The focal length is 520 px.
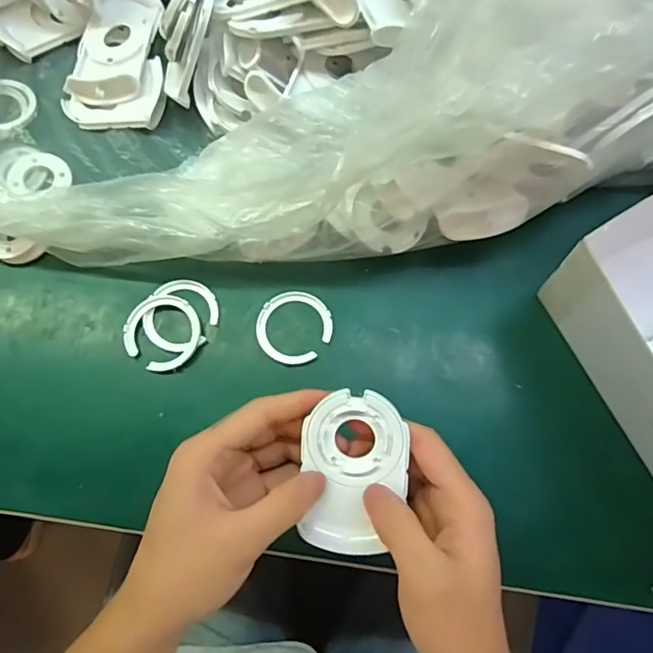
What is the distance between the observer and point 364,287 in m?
0.370

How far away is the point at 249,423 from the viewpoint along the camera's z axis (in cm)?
27.2

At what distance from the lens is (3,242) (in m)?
0.376

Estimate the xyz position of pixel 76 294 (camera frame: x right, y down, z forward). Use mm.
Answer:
(-177, -23, 370)

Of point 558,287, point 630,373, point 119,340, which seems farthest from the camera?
point 119,340

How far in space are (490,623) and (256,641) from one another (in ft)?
0.935

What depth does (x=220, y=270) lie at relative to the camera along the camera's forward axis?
37.5 centimetres

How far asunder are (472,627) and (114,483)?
0.222 meters

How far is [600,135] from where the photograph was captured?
312 millimetres

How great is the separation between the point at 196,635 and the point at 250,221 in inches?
13.69

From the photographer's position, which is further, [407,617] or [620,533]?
[620,533]

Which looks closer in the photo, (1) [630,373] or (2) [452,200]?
(1) [630,373]

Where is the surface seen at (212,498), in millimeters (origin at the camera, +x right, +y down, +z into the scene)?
(-56, 85, 256)

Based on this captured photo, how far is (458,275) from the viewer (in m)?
0.373

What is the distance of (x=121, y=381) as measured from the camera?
34.8cm

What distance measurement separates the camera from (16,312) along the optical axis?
0.366 meters

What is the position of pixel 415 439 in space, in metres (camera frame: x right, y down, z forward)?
(0.047, 0.060, 0.277)

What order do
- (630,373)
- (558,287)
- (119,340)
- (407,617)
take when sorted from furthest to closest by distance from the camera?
(119,340), (558,287), (630,373), (407,617)

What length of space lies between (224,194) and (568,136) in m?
0.213

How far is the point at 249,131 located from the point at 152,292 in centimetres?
12.9

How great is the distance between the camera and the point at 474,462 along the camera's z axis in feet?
1.088

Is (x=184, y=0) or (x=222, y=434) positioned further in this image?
(x=184, y=0)

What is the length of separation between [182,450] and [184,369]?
0.317 ft
